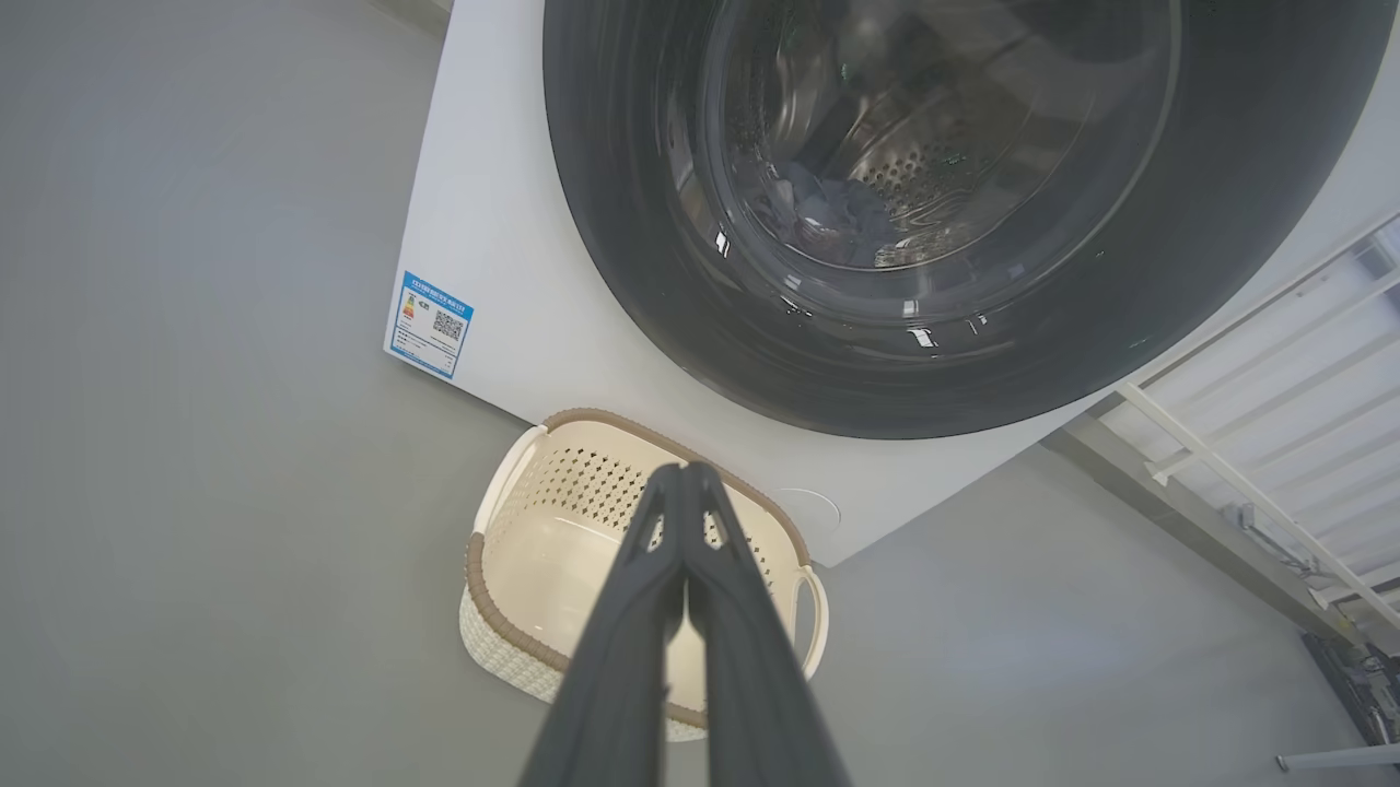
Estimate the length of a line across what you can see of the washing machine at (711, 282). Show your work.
Actual span: about 69.3 cm
Edges: (394, 282), (1273, 282)
Span in pixels = 1273 - 394 = 879 px
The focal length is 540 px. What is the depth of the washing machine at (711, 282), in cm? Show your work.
Depth = focal length * actual span / span in pixels = 540 * 69.3 / 879 = 42.6 cm
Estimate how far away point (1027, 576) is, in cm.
96.0
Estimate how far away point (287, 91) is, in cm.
70.4
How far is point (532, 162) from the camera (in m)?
0.384
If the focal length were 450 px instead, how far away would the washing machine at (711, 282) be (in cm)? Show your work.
Depth = focal length * actual span / span in pixels = 450 * 69.3 / 879 = 35.5 cm
